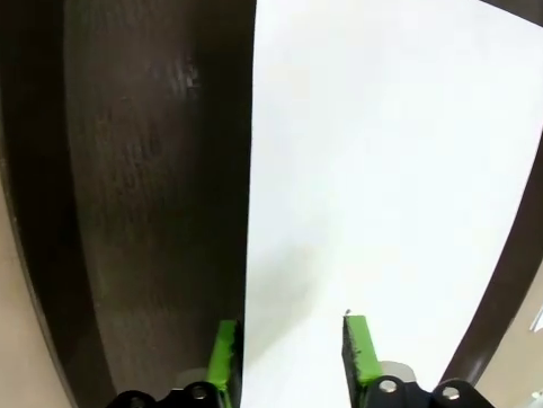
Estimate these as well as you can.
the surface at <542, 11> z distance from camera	17.1 cm
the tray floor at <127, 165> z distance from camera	13.8 cm
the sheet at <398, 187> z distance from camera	18.0 cm
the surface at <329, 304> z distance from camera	20.1 cm
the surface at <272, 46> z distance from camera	13.7 cm
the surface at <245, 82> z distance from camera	14.0 cm
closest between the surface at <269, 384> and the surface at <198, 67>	the surface at <198, 67>
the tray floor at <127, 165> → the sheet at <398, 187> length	11.7 cm
